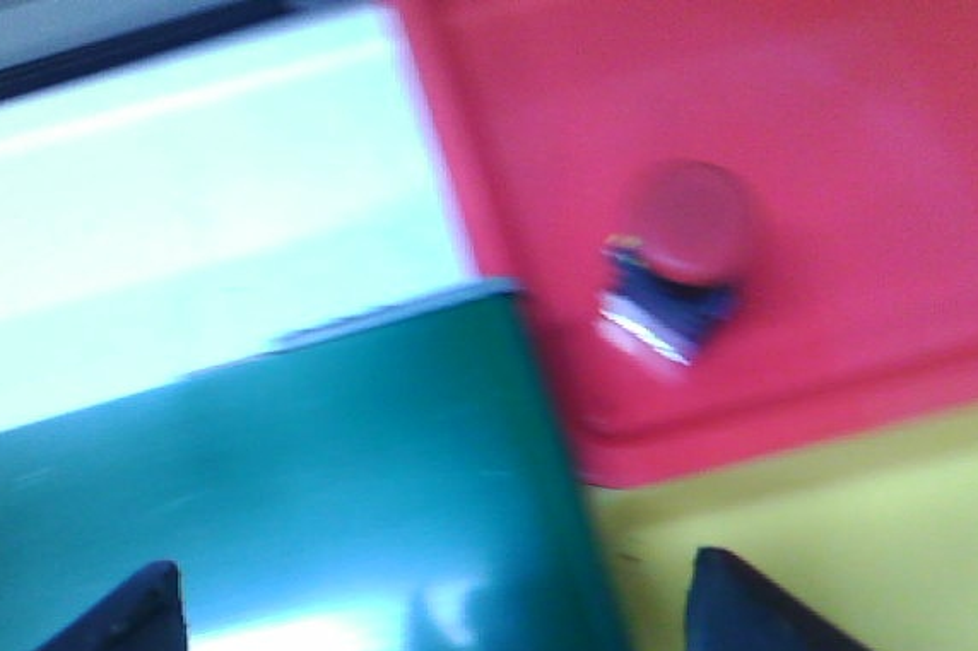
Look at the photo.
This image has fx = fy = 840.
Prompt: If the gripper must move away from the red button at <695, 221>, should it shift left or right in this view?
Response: Left.

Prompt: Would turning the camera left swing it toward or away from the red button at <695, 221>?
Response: Away from.

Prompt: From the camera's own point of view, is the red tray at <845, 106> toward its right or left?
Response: Right.

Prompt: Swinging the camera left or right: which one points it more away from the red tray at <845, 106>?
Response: Left.

